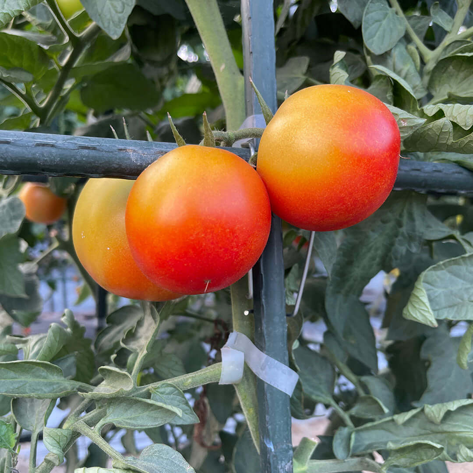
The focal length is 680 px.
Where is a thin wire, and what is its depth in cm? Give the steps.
Pixel: (305, 274)
Opposite edges: (293, 315), (314, 231)
Apparent size = √((314 − 293)² + (315 − 231)²) = 87 px
True size ≈ 5.0 cm
Depth = focal length × true size ÷ apparent size = 680 × 5.0 ÷ 87 = 39.1 cm
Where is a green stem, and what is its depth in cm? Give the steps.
Pixel: (67, 70)
Opposite edges: (41, 120), (94, 22)
Apparent size = √((94 − 41)² + (120 − 22)²) = 111 px
True size ≈ 7.8 cm
Depth = focal length × true size ÷ apparent size = 680 × 7.8 ÷ 111 = 47.8 cm
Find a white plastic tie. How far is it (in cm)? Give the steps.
Pixel: (254, 364)
Opposite edges: (222, 349), (296, 383)
Apparent size = √((296 − 222)² + (383 − 349)²) = 81 px
True size ≈ 4.3 cm
Depth = focal length × true size ÷ apparent size = 680 × 4.3 ÷ 81 = 36.1 cm
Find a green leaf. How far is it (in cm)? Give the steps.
Pixel: (120, 89)
Opposite edges: (82, 88), (158, 92)
Apparent size = √((158 − 82)² + (92 − 88)²) = 76 px
True size ≈ 5.8 cm
Depth = focal length × true size ÷ apparent size = 680 × 5.8 ÷ 76 = 51.9 cm
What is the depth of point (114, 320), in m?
0.445
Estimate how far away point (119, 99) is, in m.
0.533
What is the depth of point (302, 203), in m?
0.322
